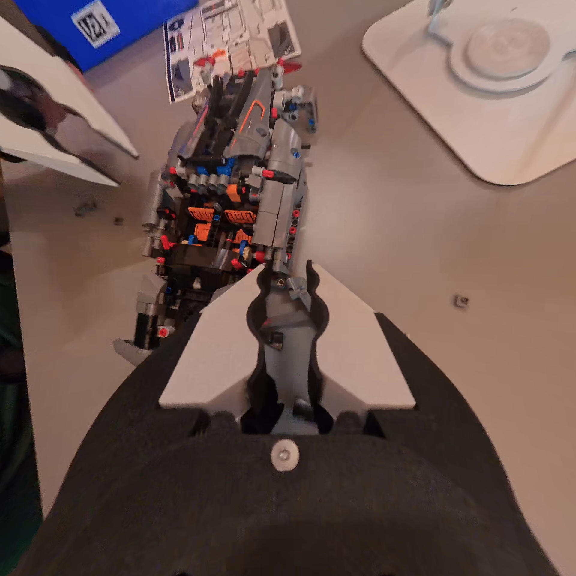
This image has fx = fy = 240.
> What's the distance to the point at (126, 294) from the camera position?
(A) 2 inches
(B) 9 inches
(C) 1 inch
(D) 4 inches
B
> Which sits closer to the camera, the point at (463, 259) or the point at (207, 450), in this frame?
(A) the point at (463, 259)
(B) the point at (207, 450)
B
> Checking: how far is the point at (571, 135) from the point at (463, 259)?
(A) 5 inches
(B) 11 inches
A
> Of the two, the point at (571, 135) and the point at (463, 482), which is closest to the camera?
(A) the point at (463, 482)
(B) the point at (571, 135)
A
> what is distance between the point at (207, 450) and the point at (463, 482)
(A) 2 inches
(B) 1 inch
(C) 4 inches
A
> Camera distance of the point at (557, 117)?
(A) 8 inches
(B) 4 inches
A
